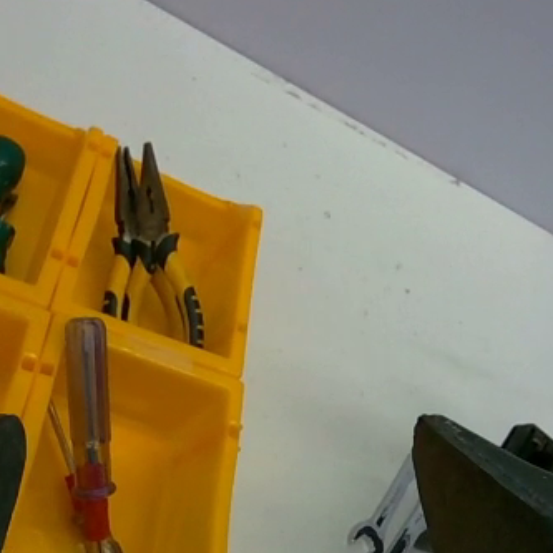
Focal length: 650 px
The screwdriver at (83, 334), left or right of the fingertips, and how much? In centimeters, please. In the left-right direction, the screwdriver at (83, 334) is displaced from the claw by 7.4cm left.
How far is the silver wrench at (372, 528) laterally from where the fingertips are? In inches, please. To be in line with the silver wrench at (372, 528), the fingertips should slide 4.1in right.
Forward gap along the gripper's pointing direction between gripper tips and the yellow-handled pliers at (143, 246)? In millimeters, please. The yellow-handled pliers at (143, 246) lies ahead of the gripper tips, along the gripper axis, by 248mm.
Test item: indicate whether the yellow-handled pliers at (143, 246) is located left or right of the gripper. Relative to the gripper, the yellow-handled pliers at (143, 246) is on the left.
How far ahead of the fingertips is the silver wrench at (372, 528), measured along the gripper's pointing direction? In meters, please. Ignoring sideways offset, the silver wrench at (372, 528) is ahead of the fingertips along the approach axis by 0.125m.
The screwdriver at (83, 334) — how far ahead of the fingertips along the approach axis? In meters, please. Looking down the gripper's axis, the fingertips are behind the screwdriver at (83, 334) by 0.136m.
